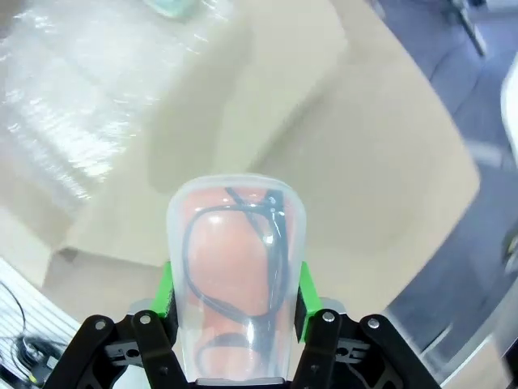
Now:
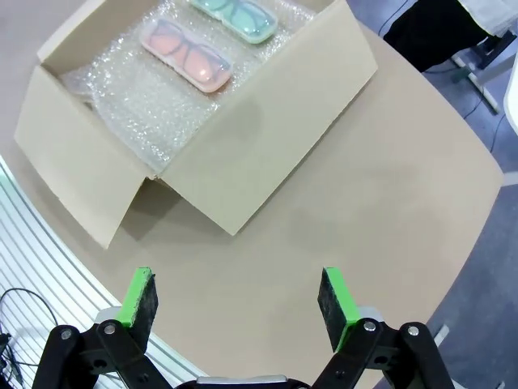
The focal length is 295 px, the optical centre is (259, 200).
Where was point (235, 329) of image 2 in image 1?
hidden
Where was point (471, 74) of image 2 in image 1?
[463, 10]
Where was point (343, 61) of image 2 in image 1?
[296, 50]
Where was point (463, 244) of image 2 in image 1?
[415, 253]
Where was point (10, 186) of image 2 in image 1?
out of view
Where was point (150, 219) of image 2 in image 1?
hidden
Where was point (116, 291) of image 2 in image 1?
[60, 305]
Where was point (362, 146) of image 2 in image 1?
[311, 152]
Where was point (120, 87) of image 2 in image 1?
[16, 91]
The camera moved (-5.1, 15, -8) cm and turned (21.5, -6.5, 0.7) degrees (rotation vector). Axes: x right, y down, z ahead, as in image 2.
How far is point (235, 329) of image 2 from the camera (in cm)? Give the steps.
In image 1: hidden, so can't triangulate
Depth by eye ≈ 38.0 cm
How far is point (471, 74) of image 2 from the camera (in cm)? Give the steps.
In image 1: (463, 10)
Lens distortion: too large to triangulate
Depth by eye ≈ 131.6 cm
